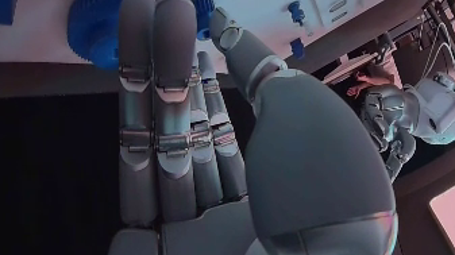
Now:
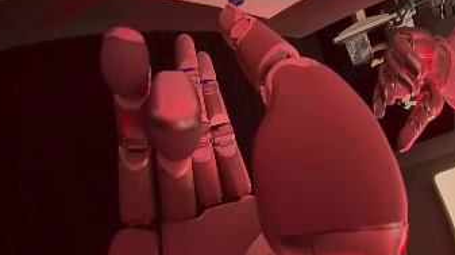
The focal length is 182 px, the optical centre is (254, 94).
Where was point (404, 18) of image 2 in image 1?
[384, 55]
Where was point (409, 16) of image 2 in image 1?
[389, 54]
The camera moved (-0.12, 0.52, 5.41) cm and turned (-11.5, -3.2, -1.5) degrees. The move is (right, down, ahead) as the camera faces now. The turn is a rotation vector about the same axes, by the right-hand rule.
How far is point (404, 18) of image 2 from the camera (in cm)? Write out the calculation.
Same point in image 1: (384, 55)
Lens distortion: too large to triangulate
Depth ≈ 101.4 cm
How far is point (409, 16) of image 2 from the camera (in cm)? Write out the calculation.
Same point in image 1: (389, 54)
Lens distortion: too large to triangulate
Depth ≈ 98.6 cm
